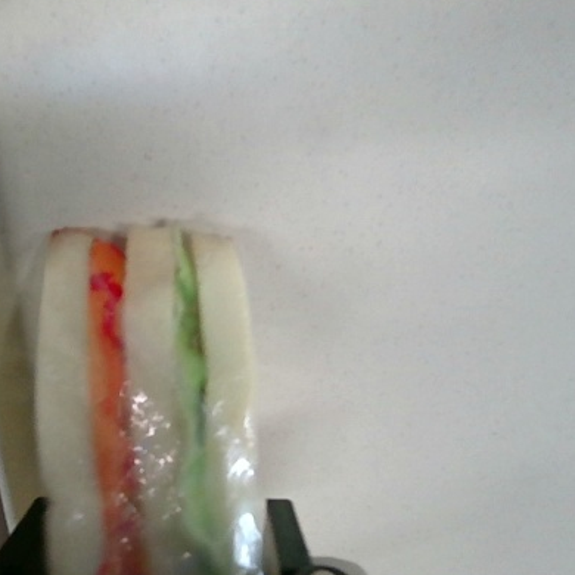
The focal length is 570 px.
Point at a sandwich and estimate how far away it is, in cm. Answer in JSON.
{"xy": [148, 420], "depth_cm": 11.7}
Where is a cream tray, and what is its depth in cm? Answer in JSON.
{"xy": [441, 273], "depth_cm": 16.7}
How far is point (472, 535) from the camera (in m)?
0.22
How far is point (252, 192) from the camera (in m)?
0.15
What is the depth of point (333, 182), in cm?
15.0
